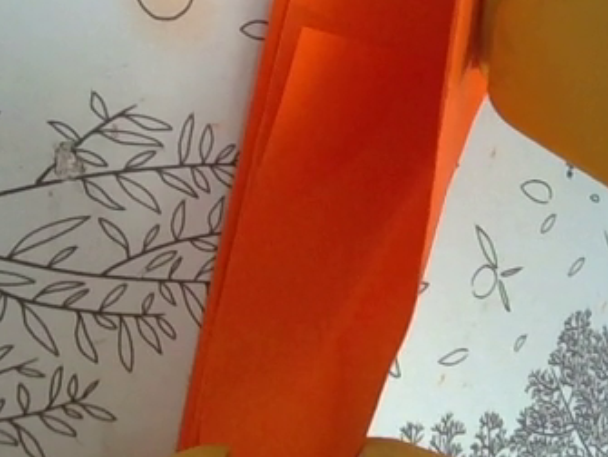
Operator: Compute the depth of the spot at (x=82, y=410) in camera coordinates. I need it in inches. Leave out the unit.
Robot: 3.6
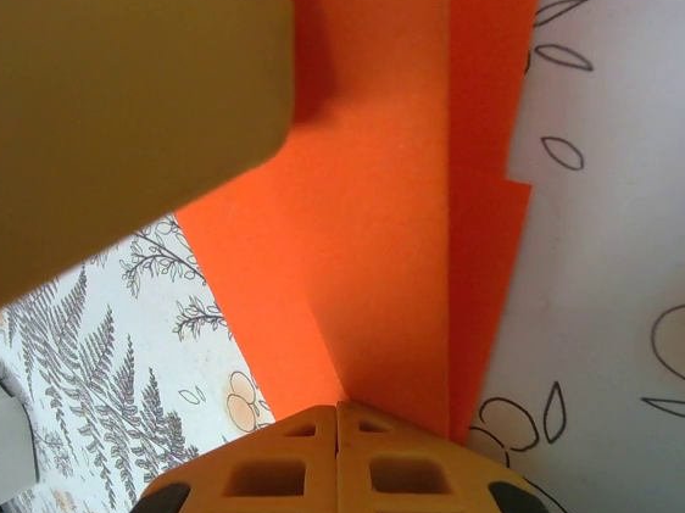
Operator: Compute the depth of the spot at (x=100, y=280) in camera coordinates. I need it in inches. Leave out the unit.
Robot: 5.9
